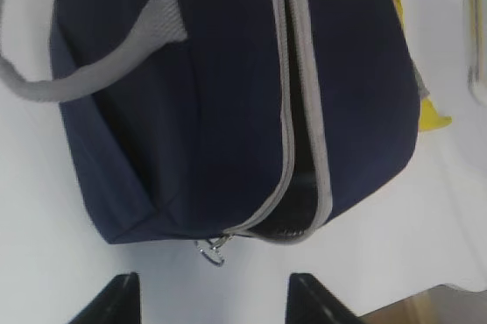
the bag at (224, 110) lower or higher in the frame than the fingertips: Higher.
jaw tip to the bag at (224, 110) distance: 9.1 centimeters.
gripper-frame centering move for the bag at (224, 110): 0.5 centimeters right, 3.9 centimeters up.
